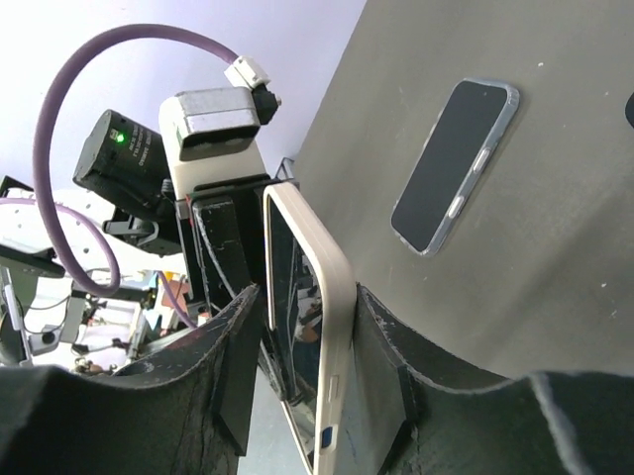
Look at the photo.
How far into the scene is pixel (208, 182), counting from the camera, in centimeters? About 23.4 centimeters.
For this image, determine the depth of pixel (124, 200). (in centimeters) About 28.5 centimeters.
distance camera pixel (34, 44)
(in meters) About 0.573 meters.
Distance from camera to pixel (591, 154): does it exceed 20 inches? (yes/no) No.
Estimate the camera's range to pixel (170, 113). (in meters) About 0.196 meters.
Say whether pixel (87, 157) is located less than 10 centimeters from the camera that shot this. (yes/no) No.
